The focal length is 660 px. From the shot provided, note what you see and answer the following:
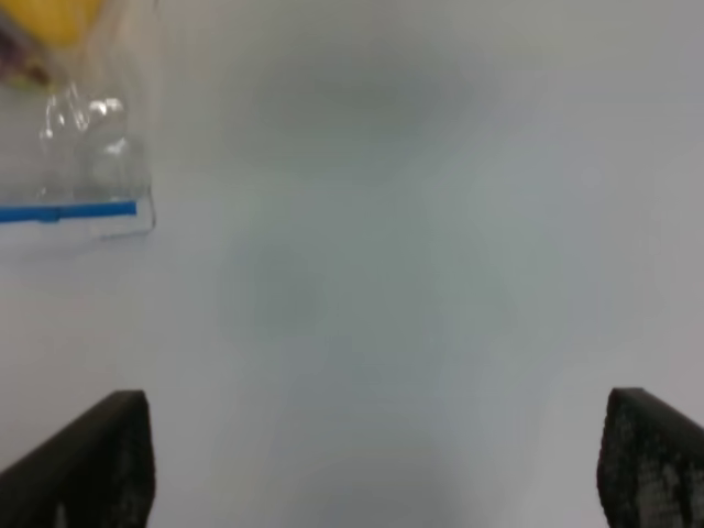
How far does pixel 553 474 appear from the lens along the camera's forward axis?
367 mm

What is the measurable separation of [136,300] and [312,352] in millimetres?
119

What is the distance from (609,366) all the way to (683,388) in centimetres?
4.0

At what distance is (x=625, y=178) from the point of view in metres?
0.414

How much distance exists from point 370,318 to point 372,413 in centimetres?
5.6

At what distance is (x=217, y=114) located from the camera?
455 mm

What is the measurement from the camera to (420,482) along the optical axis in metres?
0.373

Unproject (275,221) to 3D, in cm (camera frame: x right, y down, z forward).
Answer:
(-4.8, -3.0, 42.7)

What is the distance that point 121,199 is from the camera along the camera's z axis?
0.442 metres

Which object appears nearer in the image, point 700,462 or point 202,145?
point 700,462

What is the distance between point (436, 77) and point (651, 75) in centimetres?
13.8

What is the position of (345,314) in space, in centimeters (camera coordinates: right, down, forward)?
(-0.2, 2.8, 40.4)

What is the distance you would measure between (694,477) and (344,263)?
328 millimetres

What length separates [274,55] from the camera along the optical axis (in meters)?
0.466

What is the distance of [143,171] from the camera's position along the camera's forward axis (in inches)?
17.60

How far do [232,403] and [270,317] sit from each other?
0.056m

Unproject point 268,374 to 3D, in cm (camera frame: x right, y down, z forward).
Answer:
(-4.8, 6.4, 39.8)

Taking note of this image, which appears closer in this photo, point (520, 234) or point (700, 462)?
point (700, 462)

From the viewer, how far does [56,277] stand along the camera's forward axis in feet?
1.411

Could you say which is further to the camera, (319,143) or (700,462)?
(319,143)

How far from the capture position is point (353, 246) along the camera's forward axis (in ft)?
1.367
